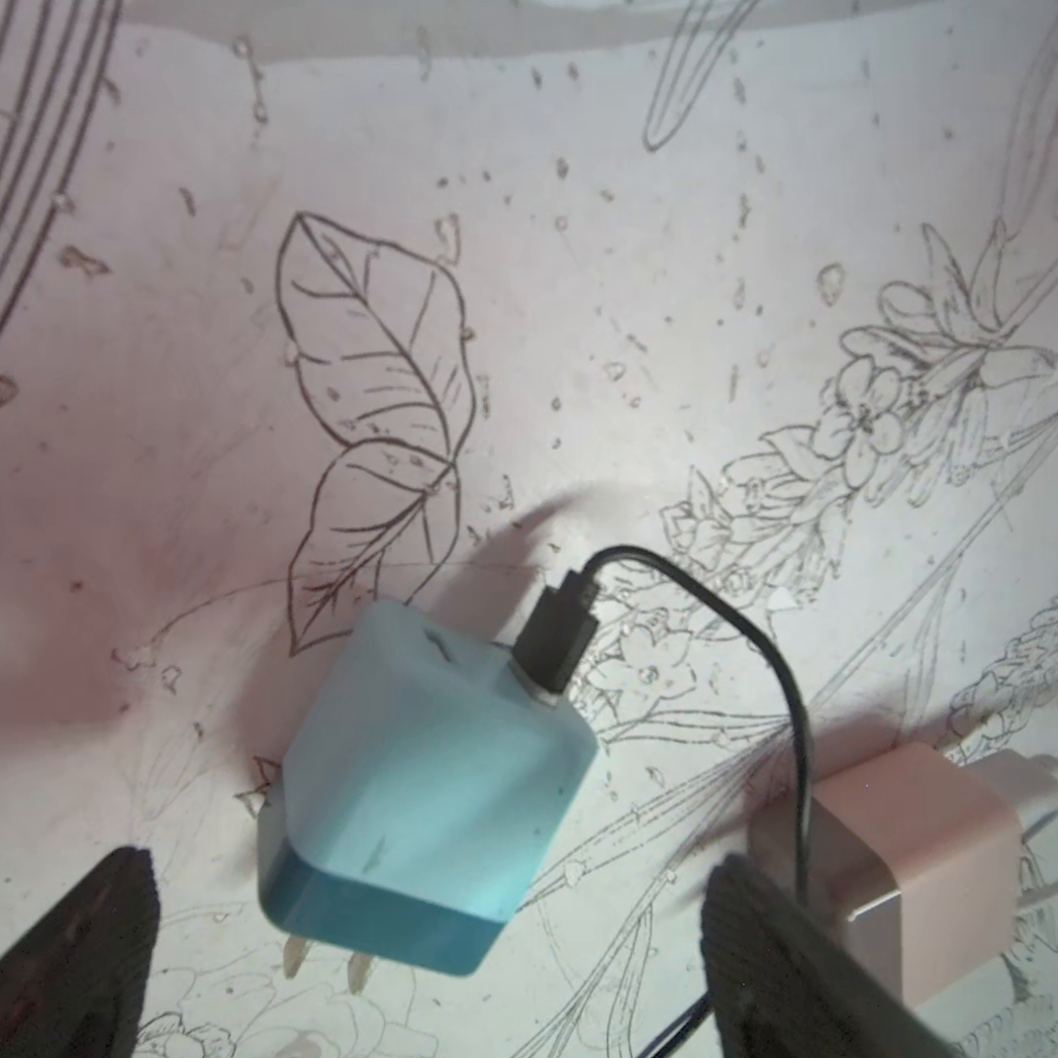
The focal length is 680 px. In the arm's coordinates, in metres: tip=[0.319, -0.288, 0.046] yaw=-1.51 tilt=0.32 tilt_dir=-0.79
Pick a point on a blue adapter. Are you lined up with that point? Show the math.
Blue adapter: pixel (419, 804)
Where the gripper would land: (422, 851)
Gap right in the picture ≈ -0.001 m
Gap up in the picture ≈ 0.007 m
Picture right, in the arm's axes = (cos(yaw), sin(yaw)) = (cos(-1.51), sin(-1.51)) = (0.061, -0.998)
Picture up, in the arm's axes = (-sin(yaw), cos(yaw)) = (0.998, 0.061)
Move = gap right × picture right + gap up × picture up = -0.001 × (0.061, -0.998) + 0.007 × (0.998, 0.061) = (0.007, 0.001) m
Target = tip + move = (0.319, -0.288) + (0.007, 0.001) = (0.326, -0.287) m
Distance to move = √(0.007² + 0.001²) = 0.007 m
Lined up (within 0.02 m)? 0.007 < 0.02, so yes
